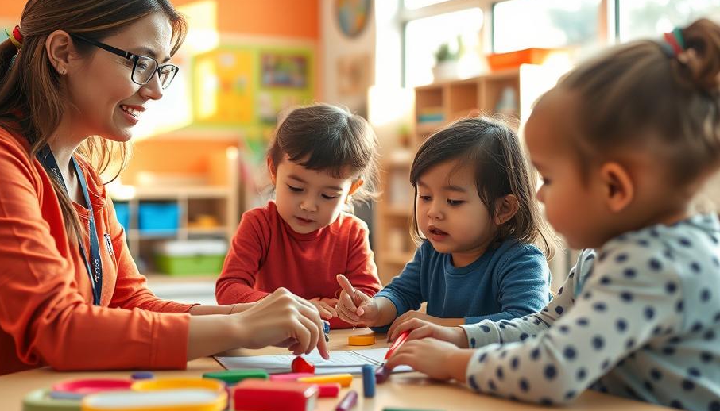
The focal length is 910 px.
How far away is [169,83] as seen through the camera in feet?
5.50

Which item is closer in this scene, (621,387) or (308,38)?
(621,387)

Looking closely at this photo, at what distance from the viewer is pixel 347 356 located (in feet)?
4.23

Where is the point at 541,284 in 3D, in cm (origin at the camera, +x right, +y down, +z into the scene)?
(31, 13, 155)

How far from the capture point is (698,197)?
1045 millimetres

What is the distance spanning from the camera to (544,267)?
5.21ft

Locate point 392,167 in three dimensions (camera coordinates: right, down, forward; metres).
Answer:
(0.19, -0.23, 5.37)

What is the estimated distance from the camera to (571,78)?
3.36 feet

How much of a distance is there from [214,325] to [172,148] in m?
5.09

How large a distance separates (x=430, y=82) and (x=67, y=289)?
466 centimetres

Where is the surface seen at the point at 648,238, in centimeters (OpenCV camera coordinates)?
(30, 3, 96)

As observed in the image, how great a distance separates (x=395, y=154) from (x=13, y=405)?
14.3 ft

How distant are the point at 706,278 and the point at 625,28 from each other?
3.87 meters

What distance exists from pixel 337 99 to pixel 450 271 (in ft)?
15.5

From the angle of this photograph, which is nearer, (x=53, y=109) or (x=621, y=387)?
(x=621, y=387)

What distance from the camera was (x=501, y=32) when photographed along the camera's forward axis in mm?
5309

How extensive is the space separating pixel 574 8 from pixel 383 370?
408cm

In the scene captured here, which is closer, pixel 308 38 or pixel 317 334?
pixel 317 334

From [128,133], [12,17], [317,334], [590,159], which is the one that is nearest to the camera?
[590,159]

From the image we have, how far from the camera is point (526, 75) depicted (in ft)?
14.6

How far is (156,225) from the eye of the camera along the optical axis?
5.76 m

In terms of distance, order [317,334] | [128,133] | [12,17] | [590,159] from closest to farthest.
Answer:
[590,159] < [317,334] < [128,133] < [12,17]

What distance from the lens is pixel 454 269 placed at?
168cm
